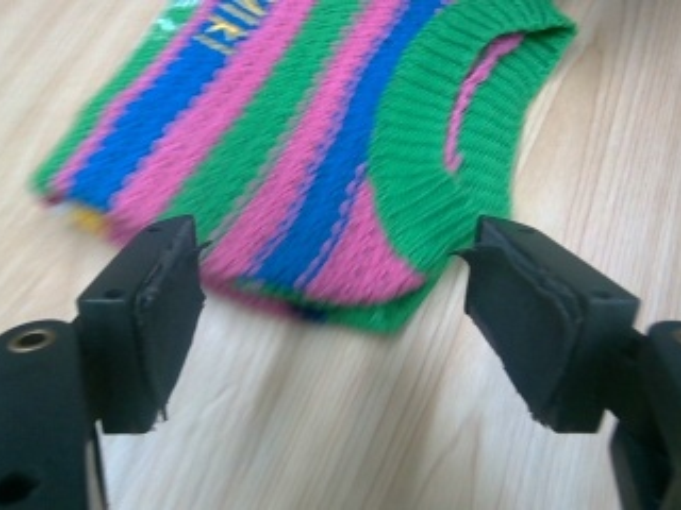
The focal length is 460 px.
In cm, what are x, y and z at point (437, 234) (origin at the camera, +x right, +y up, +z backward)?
(2.9, 0.6, -14.2)

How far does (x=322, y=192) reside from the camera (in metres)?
0.147

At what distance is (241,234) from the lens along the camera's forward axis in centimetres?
14.3

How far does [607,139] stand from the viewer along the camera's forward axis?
0.560 feet

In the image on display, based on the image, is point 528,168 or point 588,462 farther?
point 528,168

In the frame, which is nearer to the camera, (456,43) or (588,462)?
(588,462)

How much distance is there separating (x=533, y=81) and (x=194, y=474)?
0.173 meters

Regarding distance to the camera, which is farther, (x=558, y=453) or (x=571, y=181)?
(x=571, y=181)

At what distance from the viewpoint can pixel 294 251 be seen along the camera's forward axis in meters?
0.141

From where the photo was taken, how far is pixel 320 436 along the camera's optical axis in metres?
0.131

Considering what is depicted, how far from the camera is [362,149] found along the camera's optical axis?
5.96 inches

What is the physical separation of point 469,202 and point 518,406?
2.40 inches

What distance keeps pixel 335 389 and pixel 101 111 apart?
130mm

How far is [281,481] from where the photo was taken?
126 millimetres

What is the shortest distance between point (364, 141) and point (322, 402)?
0.274 ft

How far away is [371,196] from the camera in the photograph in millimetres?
146

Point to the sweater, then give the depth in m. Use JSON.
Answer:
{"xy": [309, 160], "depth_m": 0.151}

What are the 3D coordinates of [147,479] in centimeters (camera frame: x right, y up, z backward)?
(-5.5, -6.4, -12.7)
